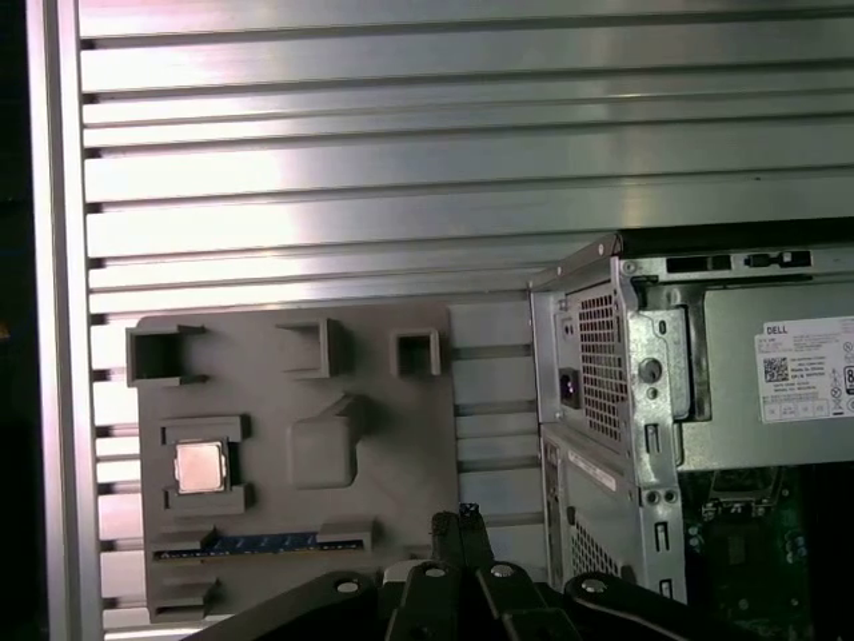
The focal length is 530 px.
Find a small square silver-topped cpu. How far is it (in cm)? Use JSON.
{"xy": [200, 460], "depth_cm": 35.2}
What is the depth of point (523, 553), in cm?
37.3
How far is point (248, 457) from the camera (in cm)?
36.5
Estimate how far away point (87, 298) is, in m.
0.375
